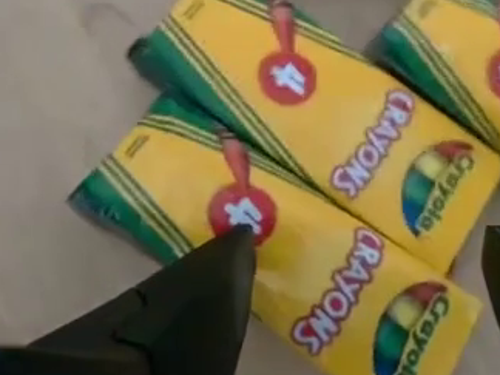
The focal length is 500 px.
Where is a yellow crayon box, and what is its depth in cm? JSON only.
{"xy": [239, 51], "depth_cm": 12.8}
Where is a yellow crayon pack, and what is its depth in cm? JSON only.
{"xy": [366, 310], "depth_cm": 11.8}
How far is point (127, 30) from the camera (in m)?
0.138
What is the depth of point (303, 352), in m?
0.116
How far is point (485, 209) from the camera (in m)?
0.144
